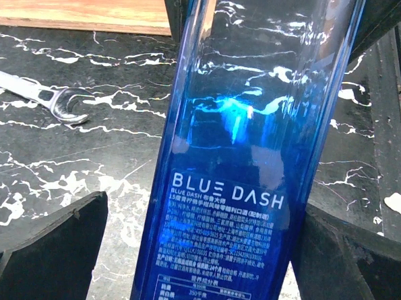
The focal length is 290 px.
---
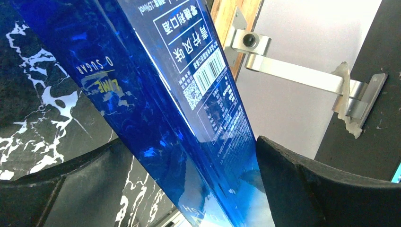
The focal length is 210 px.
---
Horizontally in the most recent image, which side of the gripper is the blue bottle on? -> left
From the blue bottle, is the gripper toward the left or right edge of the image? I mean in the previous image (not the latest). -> left
